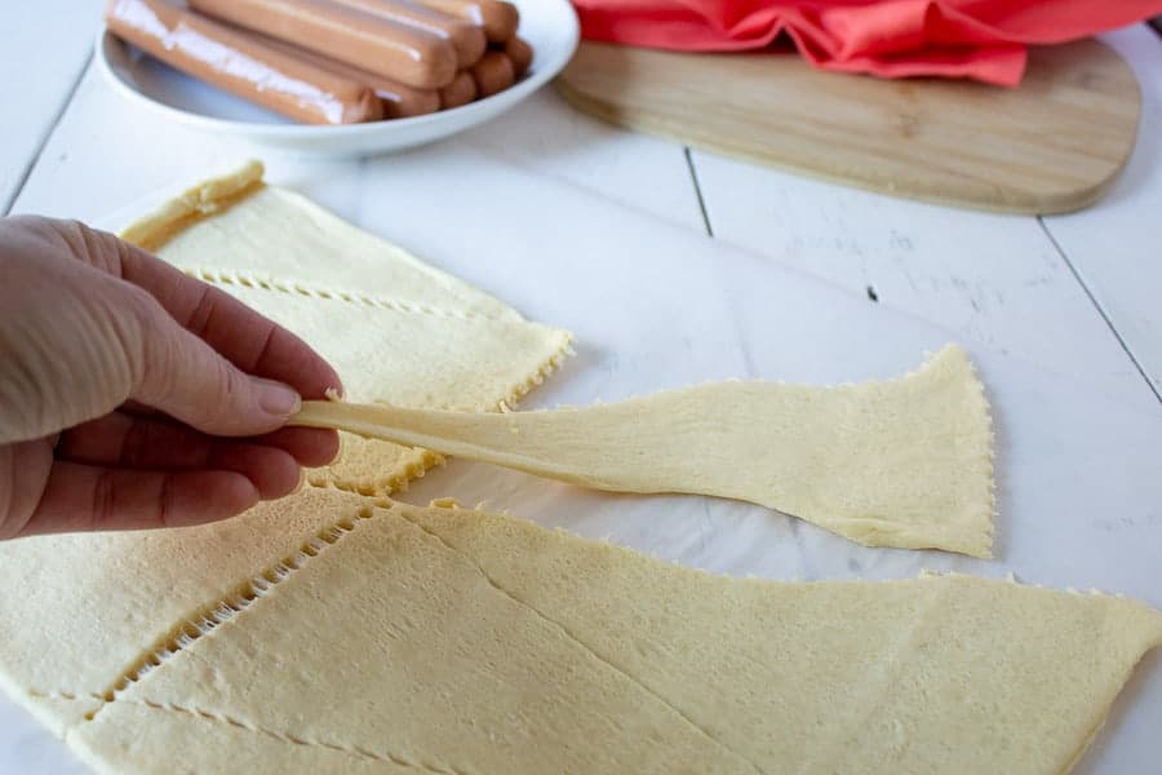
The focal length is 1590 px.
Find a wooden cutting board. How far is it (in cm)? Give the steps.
Position in the image: (883, 123)
Edges: (558, 87), (1131, 144)
Size in pixels = sqrt((1131 - 558)^2 + (144 - 87)^2) = 576 px
Real size: about 22.6 cm
Distance from the camera = focal length * real size / size in pixels = 1590 * 22.6 / 576 = 62.4 cm
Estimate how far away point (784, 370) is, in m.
0.49
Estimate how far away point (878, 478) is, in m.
0.45
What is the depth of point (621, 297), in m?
0.53
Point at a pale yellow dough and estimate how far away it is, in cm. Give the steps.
Position in the image: (752, 450)
Edges: (297, 419), (989, 465)
Size in pixels = sqrt((989 - 297)^2 + (465 - 419)^2) = 694 px
Real size: about 20.0 cm
Distance from the camera = focal length * real size / size in pixels = 1590 * 20.0 / 694 = 45.8 cm
